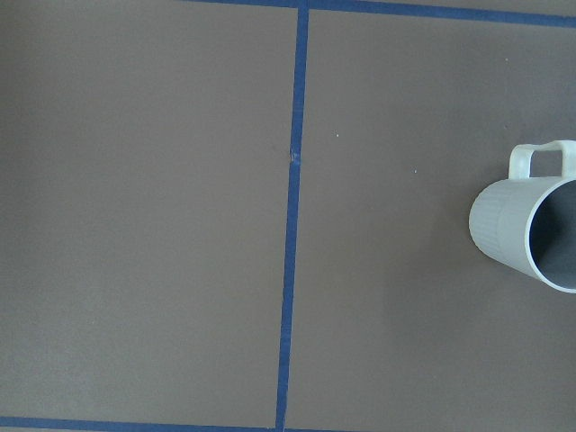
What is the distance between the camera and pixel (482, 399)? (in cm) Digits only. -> 40.2
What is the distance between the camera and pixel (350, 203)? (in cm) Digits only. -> 38.2
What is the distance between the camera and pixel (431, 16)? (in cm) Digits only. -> 36.8
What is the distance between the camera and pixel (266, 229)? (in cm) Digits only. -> 38.2
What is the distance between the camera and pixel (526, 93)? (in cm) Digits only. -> 37.6
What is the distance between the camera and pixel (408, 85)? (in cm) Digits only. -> 37.3
